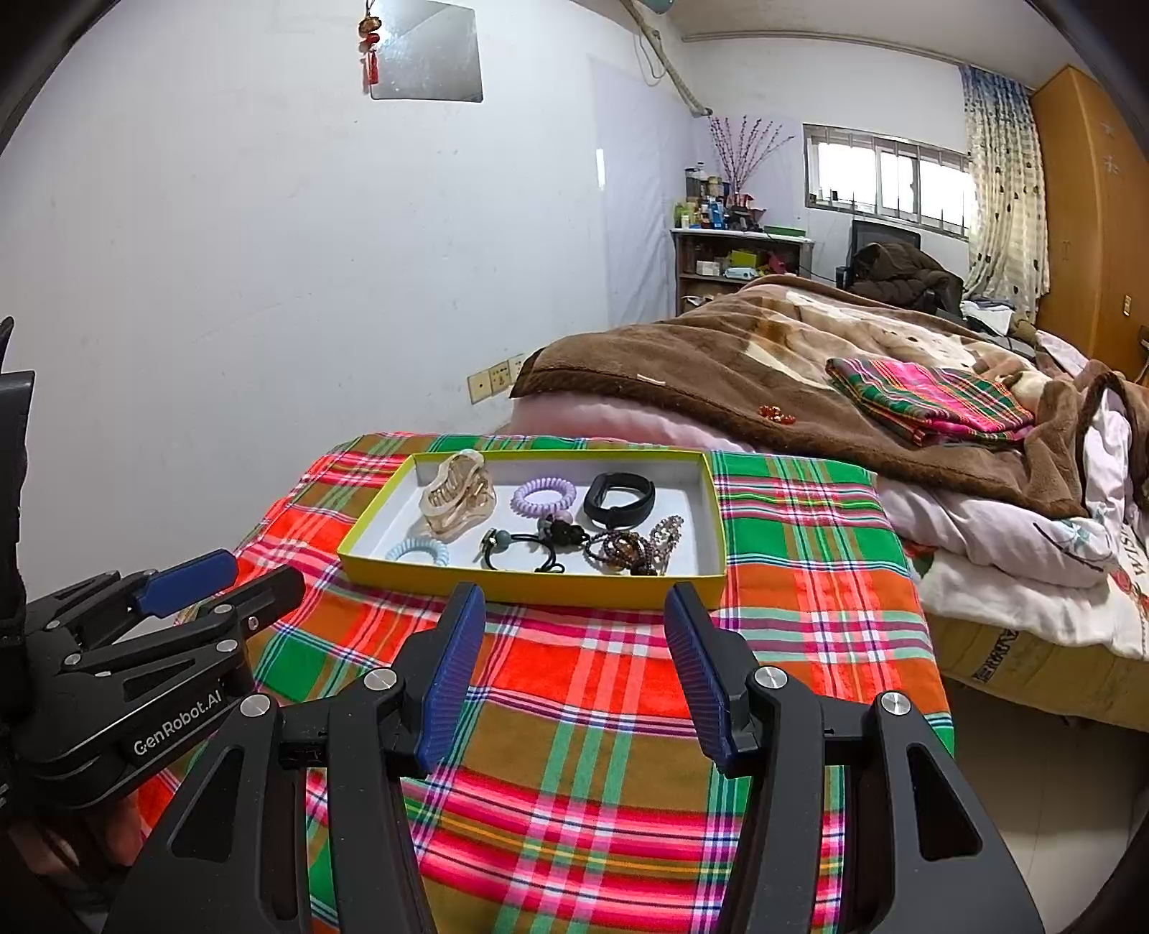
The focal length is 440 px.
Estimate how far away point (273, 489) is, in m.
0.88
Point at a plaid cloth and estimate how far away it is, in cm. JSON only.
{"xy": [576, 805], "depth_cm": 17.4}
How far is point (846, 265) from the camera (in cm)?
190.6
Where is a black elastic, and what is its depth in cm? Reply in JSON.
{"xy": [620, 516], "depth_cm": 33.9}
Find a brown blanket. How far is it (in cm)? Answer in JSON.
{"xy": [755, 348], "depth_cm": 71.5}
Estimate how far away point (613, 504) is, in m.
0.38
